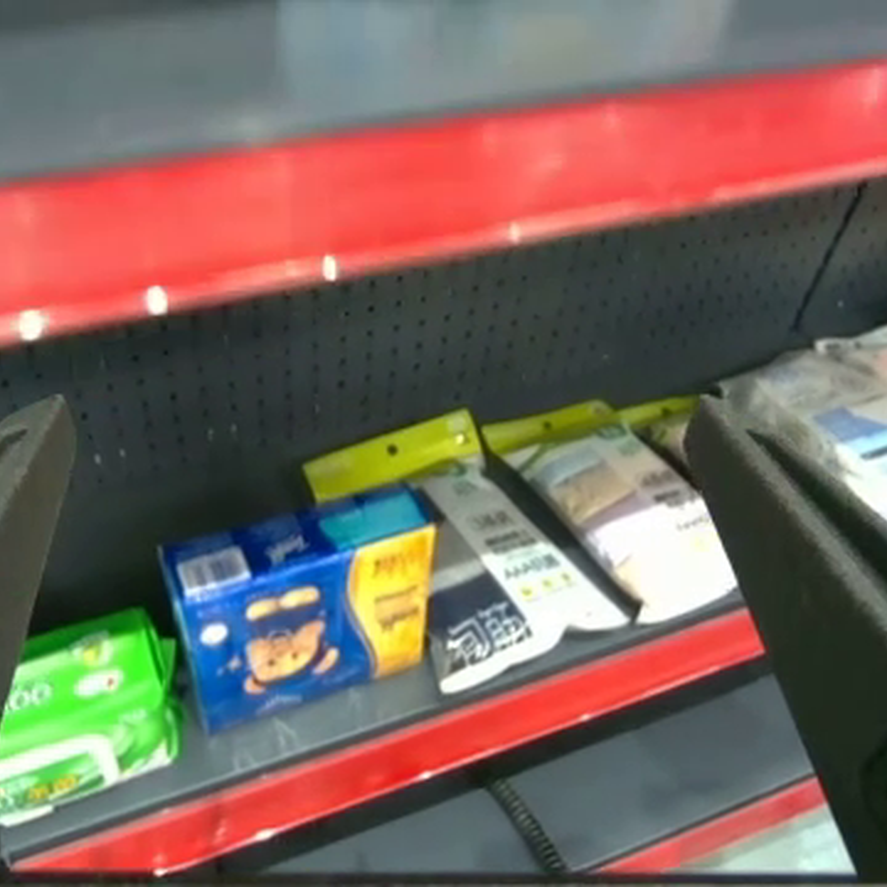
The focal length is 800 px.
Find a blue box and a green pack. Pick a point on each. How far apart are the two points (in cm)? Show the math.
Blue box: at (301, 590), depth ≈ 47.5 cm
Green pack: at (92, 715), depth ≈ 45.3 cm
Difference across the image ≈ 13.6 cm
Depth difference = 47.5 - 45.3 = 2.2 cm
Distance = sqrt(difference across the image^2 + depth difference^2) = sqrt(13.6^2 + 2.2^2) = 13.8 cm
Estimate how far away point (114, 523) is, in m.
0.68
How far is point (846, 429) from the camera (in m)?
0.70
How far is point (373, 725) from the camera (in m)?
0.55
